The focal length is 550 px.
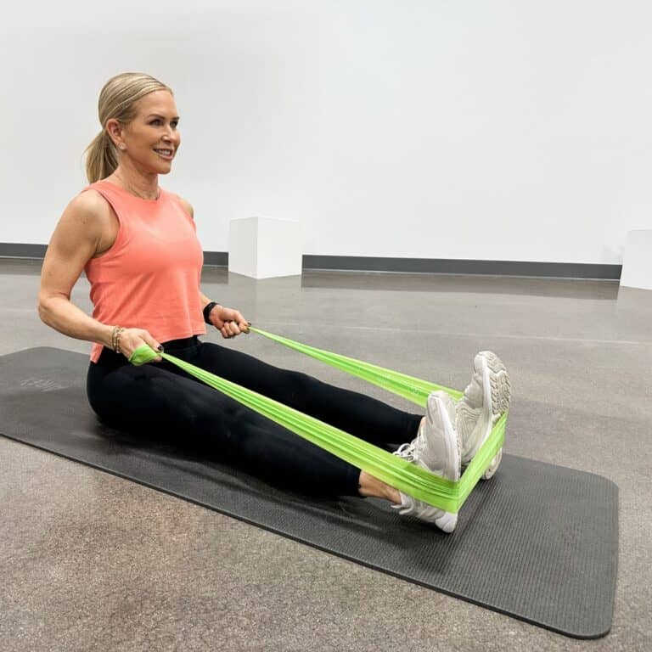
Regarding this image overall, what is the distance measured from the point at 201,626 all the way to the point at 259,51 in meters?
6.54

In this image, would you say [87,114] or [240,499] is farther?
[87,114]

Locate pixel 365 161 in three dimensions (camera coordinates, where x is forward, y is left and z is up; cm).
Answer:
(647, -46, 192)

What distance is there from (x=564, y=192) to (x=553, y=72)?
128 cm

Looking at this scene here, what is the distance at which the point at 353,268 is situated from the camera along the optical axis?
267 inches

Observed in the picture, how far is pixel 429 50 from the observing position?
6.16 metres

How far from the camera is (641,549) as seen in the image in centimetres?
120

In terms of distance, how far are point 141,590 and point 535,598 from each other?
72 cm

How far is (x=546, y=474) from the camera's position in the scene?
151cm

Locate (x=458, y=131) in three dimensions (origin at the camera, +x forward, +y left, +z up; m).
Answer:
(6.30, -1.51, 2.21)

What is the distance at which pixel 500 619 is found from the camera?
38.0 inches

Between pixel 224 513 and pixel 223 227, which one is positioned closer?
pixel 224 513

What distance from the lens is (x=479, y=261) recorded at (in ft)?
21.7

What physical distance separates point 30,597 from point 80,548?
15 centimetres

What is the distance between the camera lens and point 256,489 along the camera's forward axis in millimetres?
1369

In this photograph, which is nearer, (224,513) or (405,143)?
(224,513)

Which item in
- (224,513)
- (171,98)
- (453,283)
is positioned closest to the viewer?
(224,513)

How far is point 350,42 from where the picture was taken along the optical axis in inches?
245

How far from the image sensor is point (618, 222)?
6195mm

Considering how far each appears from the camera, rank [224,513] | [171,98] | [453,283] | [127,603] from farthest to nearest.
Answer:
[453,283] > [171,98] > [224,513] > [127,603]

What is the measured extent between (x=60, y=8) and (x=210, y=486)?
7157mm

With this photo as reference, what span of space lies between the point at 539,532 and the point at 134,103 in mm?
1478

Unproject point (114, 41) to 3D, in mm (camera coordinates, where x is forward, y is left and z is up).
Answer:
(6512, 2486, 3343)
